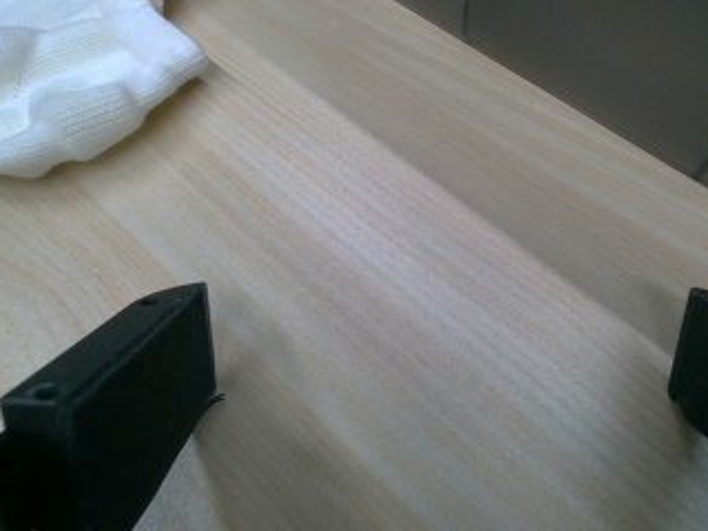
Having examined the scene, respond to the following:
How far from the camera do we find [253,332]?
106 millimetres

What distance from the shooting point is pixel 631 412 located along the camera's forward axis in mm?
91

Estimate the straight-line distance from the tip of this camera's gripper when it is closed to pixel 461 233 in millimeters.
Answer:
18

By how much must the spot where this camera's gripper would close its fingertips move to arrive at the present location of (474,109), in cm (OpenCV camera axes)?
(1.5, -5.1, 1.8)

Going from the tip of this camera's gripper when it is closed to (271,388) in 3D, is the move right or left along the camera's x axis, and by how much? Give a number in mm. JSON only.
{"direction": "left", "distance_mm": 35}

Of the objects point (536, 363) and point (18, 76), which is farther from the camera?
point (18, 76)

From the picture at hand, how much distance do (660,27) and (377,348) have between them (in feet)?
0.29

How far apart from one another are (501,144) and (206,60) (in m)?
0.08

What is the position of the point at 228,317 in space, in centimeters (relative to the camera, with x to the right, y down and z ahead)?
(-2.7, 1.2, 10.9)

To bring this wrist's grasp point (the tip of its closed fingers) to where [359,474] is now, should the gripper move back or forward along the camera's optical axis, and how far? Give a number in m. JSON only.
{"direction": "back", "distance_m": 0.020}

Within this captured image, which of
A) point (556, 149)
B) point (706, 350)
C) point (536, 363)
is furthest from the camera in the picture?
point (556, 149)

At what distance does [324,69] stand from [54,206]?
3.16 inches

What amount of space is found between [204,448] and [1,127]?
0.321ft

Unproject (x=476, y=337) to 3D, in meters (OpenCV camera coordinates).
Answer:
(0.026, 0.015, 0.101)

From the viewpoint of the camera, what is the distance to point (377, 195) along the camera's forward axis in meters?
0.12

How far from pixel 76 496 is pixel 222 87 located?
115 mm

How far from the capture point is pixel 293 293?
11.0cm

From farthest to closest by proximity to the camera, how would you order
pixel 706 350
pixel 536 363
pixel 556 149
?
pixel 556 149, pixel 536 363, pixel 706 350

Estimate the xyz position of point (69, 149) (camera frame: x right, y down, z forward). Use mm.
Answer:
(-70, -29, 125)

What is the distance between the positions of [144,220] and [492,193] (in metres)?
0.09

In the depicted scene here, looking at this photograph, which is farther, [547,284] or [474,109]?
[474,109]

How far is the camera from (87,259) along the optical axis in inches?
4.66

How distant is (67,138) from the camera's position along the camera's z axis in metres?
0.12

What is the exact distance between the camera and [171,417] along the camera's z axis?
74 millimetres

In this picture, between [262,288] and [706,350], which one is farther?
[262,288]

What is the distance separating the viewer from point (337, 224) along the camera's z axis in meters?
0.12

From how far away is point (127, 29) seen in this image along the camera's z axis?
5.53 inches
